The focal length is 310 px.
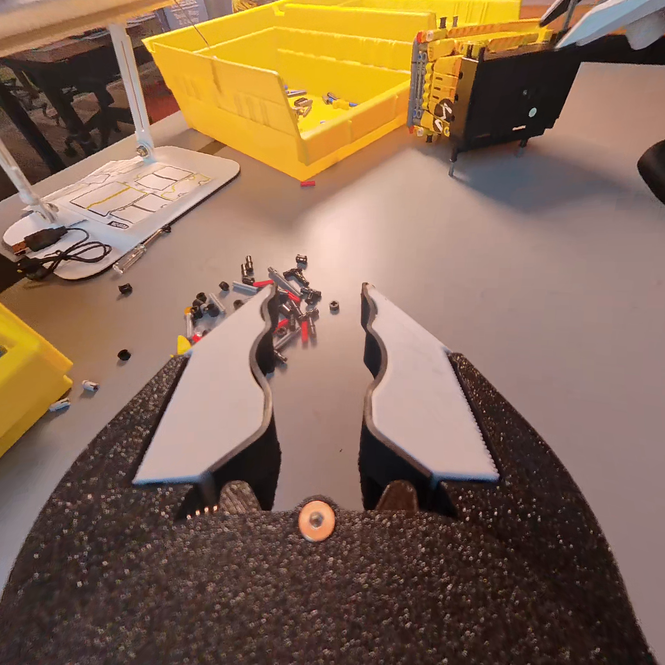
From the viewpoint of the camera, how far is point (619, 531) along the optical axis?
0.478 ft

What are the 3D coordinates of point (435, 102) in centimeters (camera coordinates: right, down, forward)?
(10.4, -23.4, 31.5)

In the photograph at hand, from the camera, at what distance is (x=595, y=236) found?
256 mm

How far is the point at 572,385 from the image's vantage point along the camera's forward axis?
18.6 centimetres

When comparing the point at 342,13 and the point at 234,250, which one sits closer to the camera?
the point at 234,250

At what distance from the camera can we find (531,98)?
283mm

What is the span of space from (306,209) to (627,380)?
0.28m

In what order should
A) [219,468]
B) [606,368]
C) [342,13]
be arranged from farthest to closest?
1. [342,13]
2. [606,368]
3. [219,468]

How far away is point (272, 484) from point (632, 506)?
0.557 feet

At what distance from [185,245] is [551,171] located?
36.9cm

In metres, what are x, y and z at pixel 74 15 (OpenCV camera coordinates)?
(-0.190, -0.232, 0.218)

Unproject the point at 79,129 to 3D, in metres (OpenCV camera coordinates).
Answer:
(-1.215, -0.973, 1.444)

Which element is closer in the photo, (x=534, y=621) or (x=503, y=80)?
(x=534, y=621)

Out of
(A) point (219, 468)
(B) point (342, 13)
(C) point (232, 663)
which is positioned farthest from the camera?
(B) point (342, 13)

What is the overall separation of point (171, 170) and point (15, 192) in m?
2.39

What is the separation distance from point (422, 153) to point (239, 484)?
0.40 m

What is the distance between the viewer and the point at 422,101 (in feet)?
1.09

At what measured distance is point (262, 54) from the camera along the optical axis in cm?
47.5

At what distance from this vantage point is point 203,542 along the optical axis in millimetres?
50

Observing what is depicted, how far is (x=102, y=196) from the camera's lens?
31.8 centimetres

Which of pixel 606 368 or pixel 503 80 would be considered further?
pixel 503 80

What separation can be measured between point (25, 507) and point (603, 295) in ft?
1.23

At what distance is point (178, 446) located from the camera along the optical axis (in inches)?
2.68
